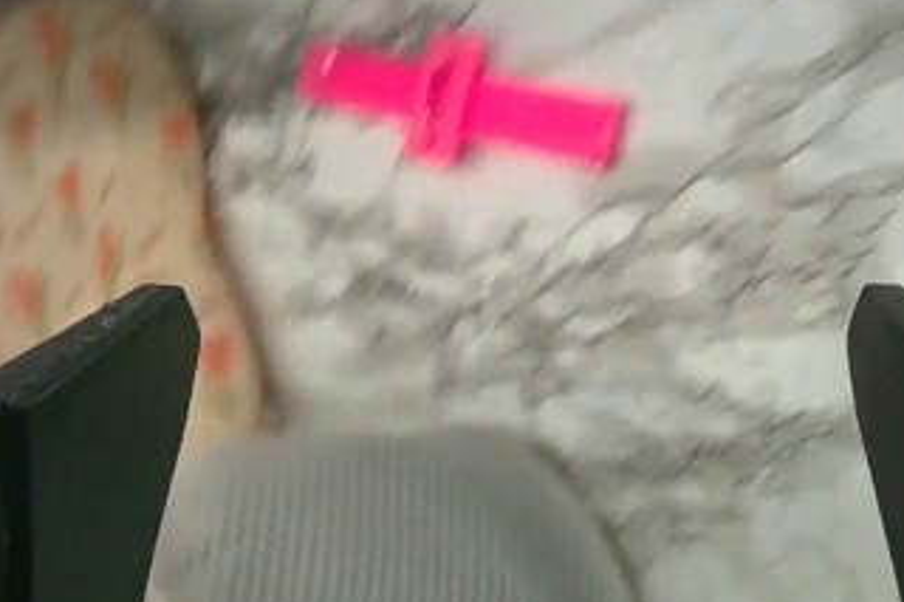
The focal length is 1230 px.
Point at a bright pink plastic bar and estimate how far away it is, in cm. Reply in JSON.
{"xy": [459, 108], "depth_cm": 46.8}
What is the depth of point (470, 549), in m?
0.368
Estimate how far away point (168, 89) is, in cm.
57.4
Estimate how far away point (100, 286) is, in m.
0.564
